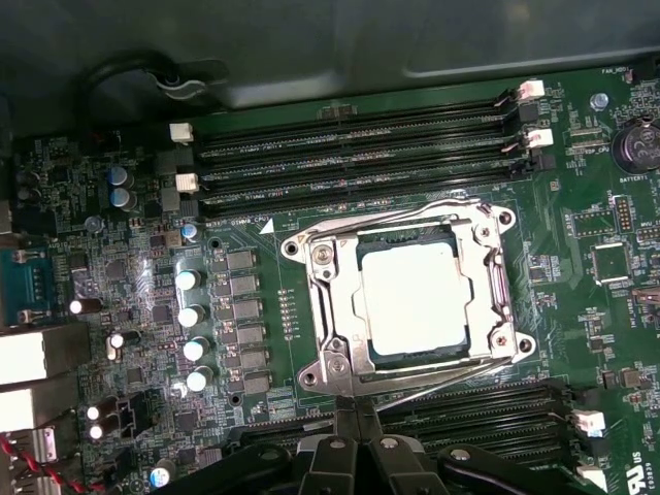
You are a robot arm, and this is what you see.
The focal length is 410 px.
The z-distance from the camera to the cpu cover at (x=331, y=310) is 17.0 cm.
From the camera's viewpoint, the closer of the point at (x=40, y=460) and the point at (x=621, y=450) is the point at (x=40, y=460).
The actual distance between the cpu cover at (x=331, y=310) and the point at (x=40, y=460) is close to 12.4 cm.
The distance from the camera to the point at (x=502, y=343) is 17.0 cm.
